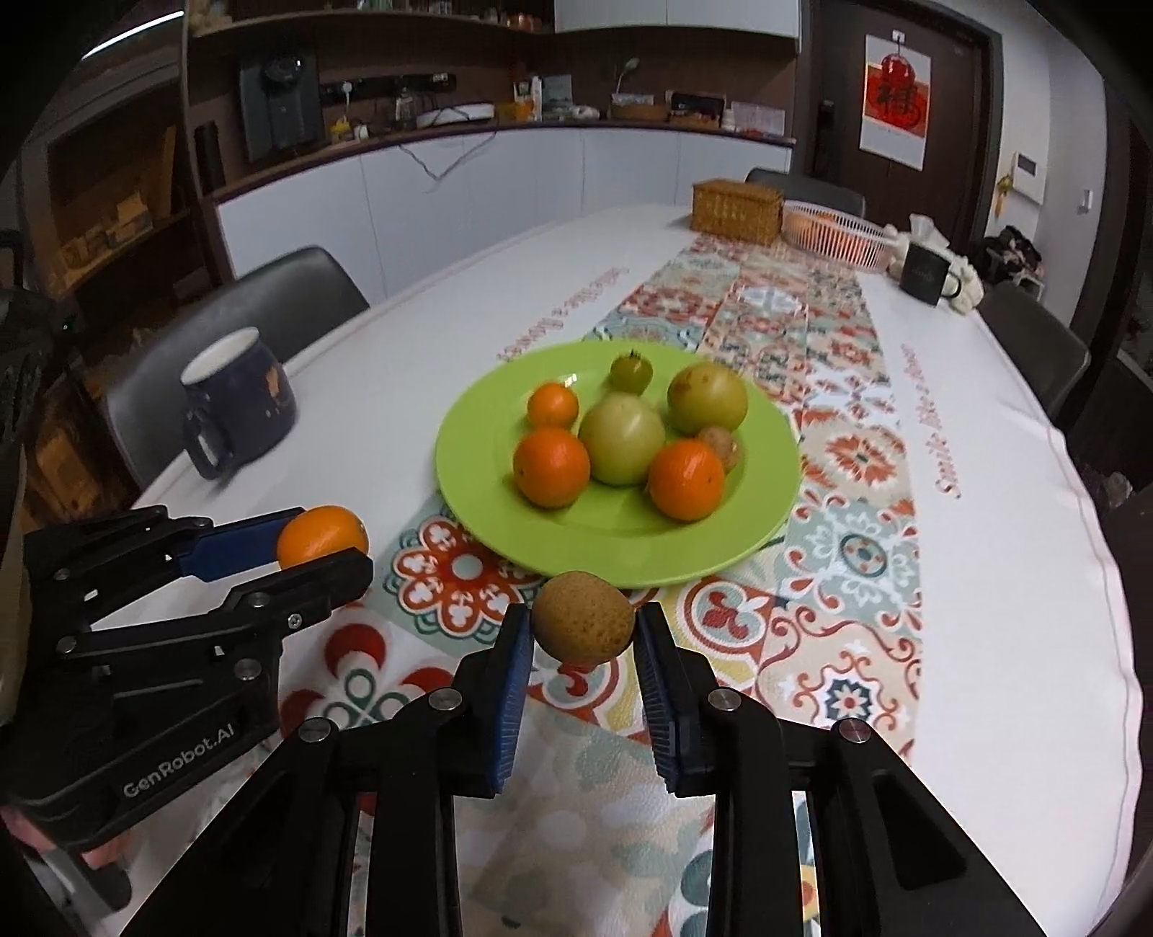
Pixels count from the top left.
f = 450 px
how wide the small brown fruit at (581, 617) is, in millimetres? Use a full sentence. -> The true width of the small brown fruit at (581, 617) is 28 mm.
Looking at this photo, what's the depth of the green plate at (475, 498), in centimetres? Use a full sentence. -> Measured from the camera, the green plate at (475, 498) is 22.7 cm away.
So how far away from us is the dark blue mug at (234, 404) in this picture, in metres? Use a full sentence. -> The z-distance from the camera to the dark blue mug at (234, 404) is 0.247 m.
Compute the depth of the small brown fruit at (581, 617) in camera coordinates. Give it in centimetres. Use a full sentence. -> The small brown fruit at (581, 617) has a depth from the camera of 11.1 cm.
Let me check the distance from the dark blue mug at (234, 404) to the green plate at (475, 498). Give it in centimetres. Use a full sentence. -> A straight line from the dark blue mug at (234, 404) to the green plate at (475, 498) would be 21.2 cm long.
